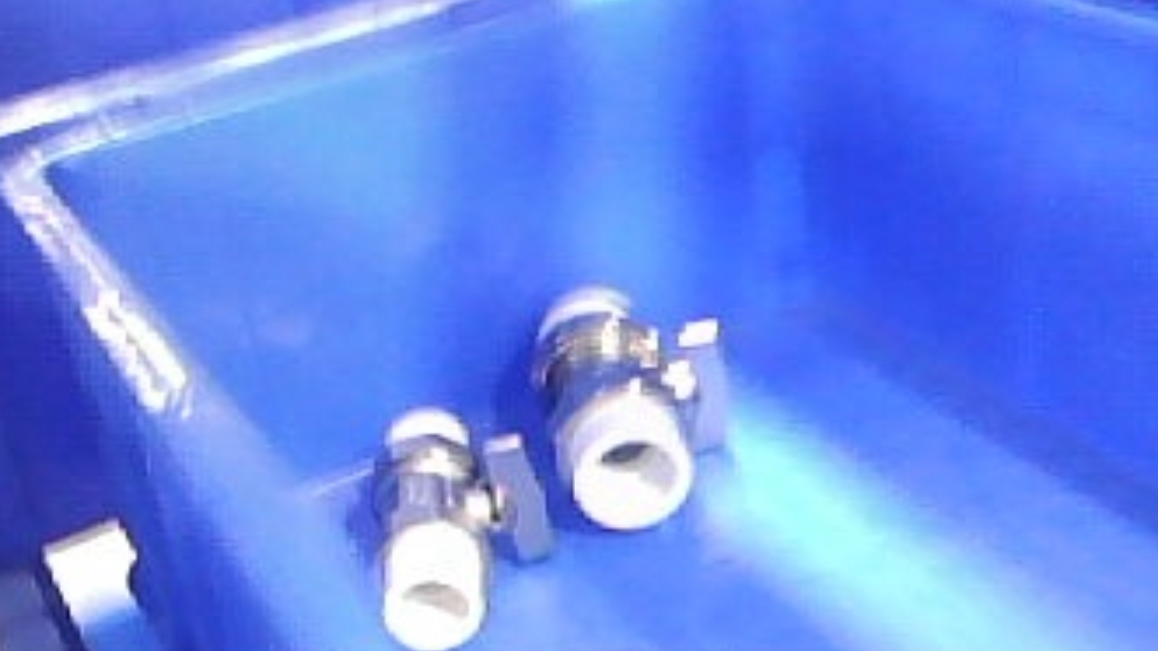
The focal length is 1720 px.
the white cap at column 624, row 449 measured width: 4.0 centimeters.
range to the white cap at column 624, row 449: 56.8 centimeters.
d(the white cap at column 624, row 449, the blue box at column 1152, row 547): 16.3 centimeters.
